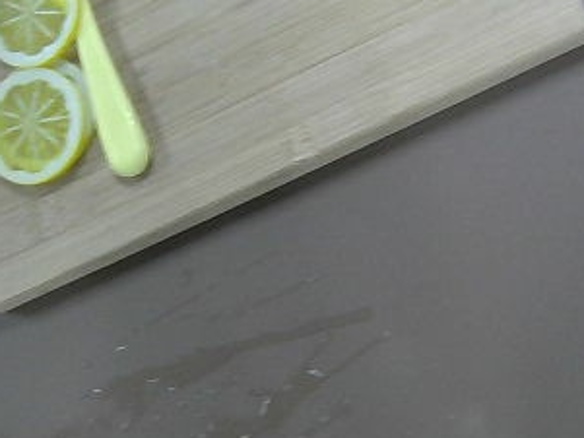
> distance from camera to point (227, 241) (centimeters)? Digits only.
44.7
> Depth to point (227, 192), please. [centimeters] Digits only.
43.3
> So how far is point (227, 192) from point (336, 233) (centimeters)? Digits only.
5.5
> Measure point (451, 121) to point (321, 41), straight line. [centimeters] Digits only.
7.2
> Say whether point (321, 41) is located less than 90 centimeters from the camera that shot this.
yep
